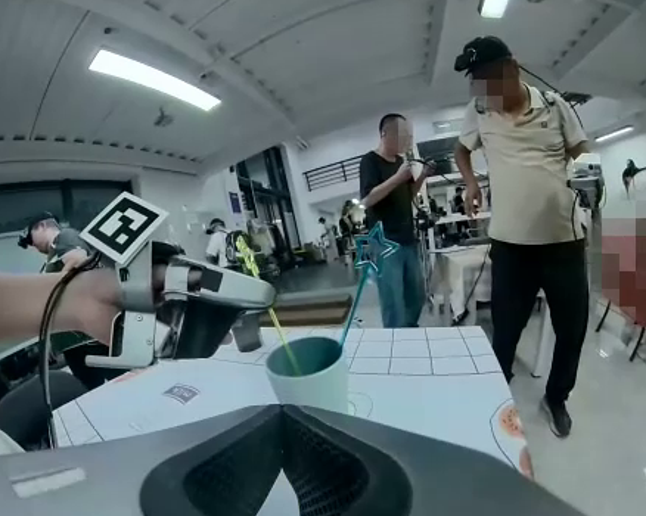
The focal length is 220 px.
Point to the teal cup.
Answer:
(308, 370)

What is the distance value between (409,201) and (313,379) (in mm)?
1542

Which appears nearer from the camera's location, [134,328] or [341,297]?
[134,328]

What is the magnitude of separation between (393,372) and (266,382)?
0.228 meters

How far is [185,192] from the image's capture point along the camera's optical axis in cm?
309.7

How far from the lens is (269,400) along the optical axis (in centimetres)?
31.4

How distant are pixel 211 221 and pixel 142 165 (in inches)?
50.13

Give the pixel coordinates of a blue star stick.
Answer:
(370, 257)

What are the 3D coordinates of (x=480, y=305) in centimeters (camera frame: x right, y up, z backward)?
(175.4, -46.9, -225.2)

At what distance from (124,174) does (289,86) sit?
239.6 cm

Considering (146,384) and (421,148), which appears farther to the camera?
(421,148)

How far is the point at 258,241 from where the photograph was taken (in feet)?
15.206

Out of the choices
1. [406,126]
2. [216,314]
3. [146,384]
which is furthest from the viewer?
[406,126]

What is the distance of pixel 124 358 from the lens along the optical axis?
122 mm

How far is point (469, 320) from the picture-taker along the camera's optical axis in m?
1.124

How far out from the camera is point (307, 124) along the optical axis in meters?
2.958

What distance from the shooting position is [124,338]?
0.127 metres

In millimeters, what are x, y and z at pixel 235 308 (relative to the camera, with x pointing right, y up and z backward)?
(-80, -46, -189)

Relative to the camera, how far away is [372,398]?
0.937ft
